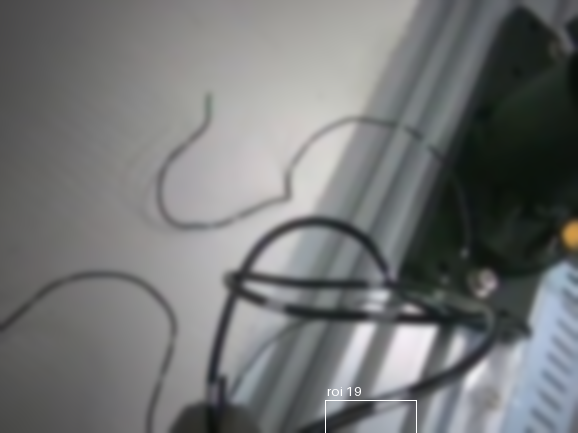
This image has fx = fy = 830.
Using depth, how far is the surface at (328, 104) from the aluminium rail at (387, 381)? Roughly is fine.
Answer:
5 inches.
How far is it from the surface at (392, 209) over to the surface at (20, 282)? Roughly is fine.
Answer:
7 inches.
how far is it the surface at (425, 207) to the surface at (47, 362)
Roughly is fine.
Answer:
8 inches.
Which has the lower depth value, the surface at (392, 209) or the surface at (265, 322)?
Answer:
The surface at (265, 322).
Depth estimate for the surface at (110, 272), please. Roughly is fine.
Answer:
12 inches.
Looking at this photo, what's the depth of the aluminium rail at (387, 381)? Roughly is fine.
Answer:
14 inches.
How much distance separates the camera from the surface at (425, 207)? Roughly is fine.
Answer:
16 inches.
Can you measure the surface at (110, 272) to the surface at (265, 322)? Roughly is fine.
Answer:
3 inches.
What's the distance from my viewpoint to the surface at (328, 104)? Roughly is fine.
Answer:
16 inches.
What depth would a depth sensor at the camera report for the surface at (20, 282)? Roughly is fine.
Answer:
11 inches.
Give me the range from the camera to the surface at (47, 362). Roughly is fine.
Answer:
11 inches.
